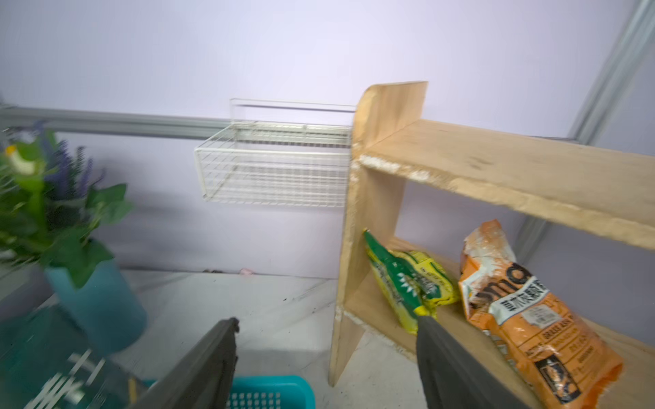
[request] How long is a straight line from the fingertips to the orange bag at column 524, row 319? No need to be exact. Answer in a sentence.
[reply] The Euclidean distance from the gripper fingertips to the orange bag at column 524, row 319 is 289mm.
[request] Work out how far left or right the yellow-green fertilizer bag at column 411, row 287 is from the claw. No need to be exact. Answer in a sentence.
[reply] The side offset from the fingertips to the yellow-green fertilizer bag at column 411, row 287 works out to 89mm to the right.
